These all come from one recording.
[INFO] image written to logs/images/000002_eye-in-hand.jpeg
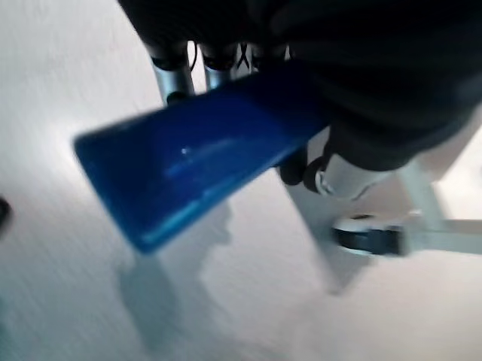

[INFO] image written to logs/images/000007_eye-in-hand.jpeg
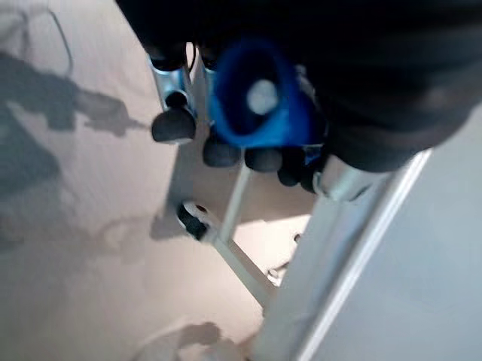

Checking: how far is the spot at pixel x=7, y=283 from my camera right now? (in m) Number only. 0.488
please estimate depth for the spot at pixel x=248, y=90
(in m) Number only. 0.080
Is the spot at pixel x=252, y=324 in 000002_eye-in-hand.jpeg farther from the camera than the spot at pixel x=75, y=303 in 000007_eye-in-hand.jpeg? No
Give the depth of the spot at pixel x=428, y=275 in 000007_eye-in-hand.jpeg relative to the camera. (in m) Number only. 0.149
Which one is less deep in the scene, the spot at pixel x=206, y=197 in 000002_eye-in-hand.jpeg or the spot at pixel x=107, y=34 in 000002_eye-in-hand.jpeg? spot at pixel x=206, y=197 in 000002_eye-in-hand.jpeg
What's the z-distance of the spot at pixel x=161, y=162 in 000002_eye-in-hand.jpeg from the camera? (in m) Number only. 0.081
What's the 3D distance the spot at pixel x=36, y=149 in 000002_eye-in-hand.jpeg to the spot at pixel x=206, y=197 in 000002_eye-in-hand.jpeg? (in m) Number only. 0.313
